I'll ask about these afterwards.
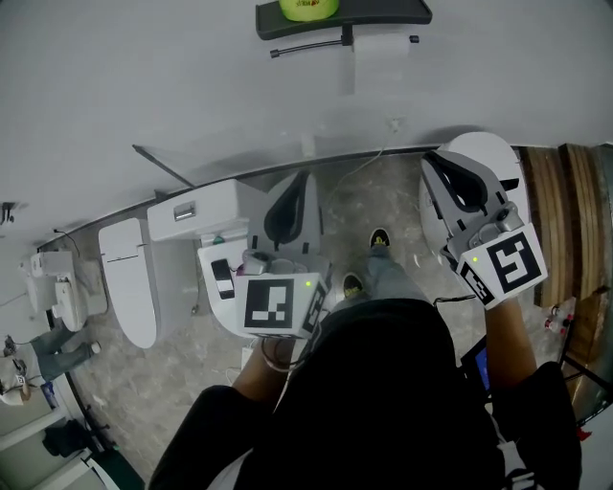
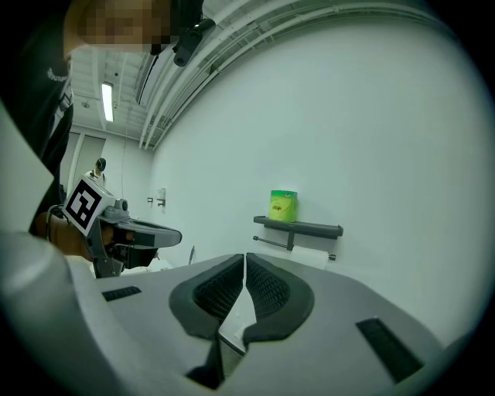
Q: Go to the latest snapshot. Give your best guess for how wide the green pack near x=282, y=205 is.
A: 0.094 m.
